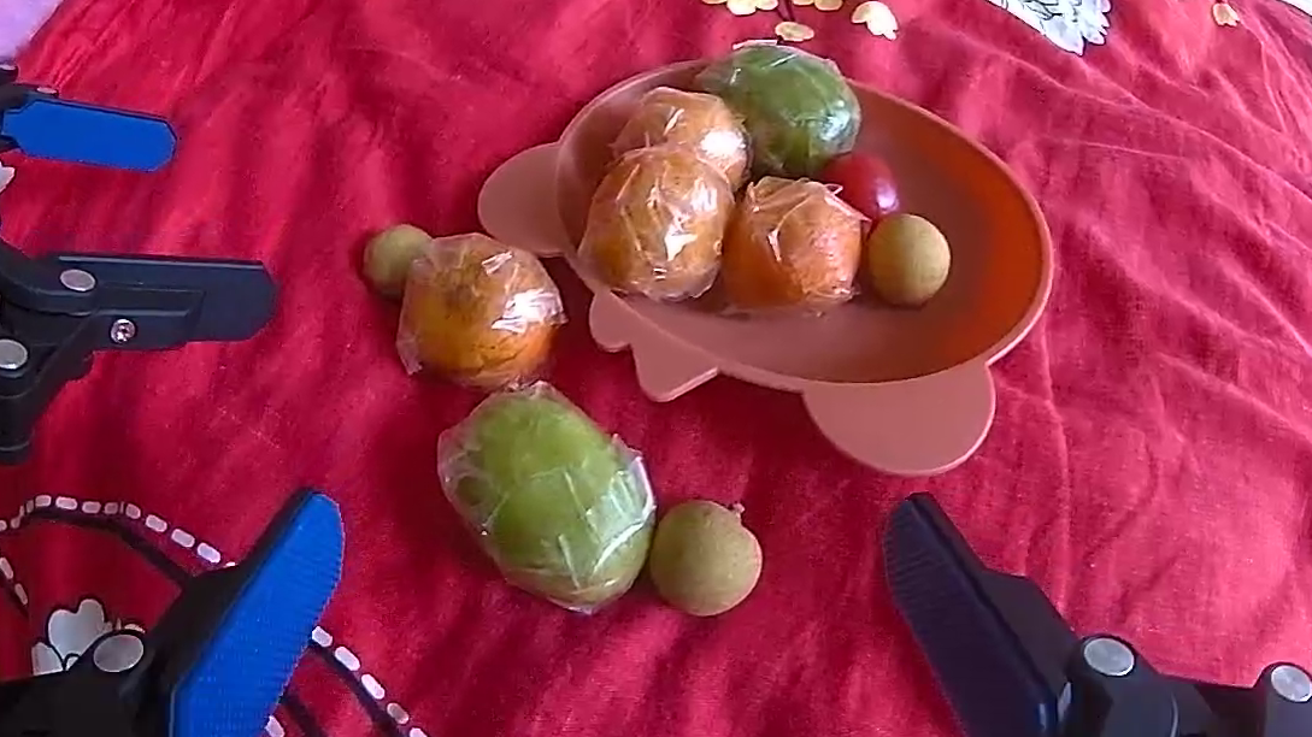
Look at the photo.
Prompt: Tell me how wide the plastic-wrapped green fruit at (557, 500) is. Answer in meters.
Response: Around 0.038 meters across.

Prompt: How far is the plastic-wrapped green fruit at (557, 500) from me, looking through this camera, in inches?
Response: It's roughly 5.9 inches from the lens.

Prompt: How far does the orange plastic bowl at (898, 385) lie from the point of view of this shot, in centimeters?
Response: Somewhere near 16.3 centimeters.

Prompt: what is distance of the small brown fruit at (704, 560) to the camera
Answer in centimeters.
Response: The depth is 15.2 centimeters.

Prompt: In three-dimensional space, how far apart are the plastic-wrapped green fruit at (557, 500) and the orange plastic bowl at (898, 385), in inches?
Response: About 3.2 inches, straight-line.

